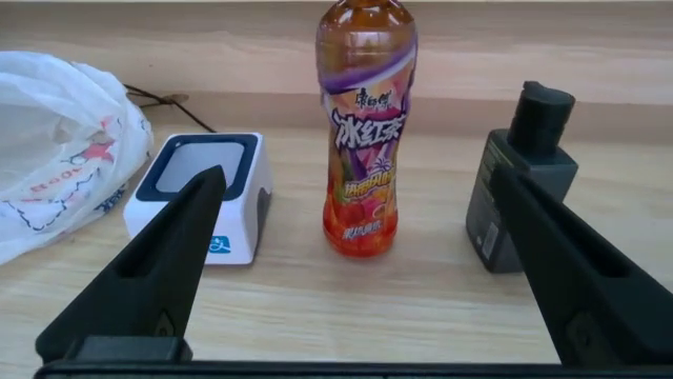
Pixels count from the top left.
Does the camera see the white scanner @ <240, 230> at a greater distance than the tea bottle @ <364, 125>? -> yep
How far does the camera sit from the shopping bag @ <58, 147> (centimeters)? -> 45.7 cm
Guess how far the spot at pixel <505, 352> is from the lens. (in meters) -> 0.229 m
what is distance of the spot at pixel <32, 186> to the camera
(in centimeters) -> 38.9 cm
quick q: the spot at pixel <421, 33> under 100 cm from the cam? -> yep
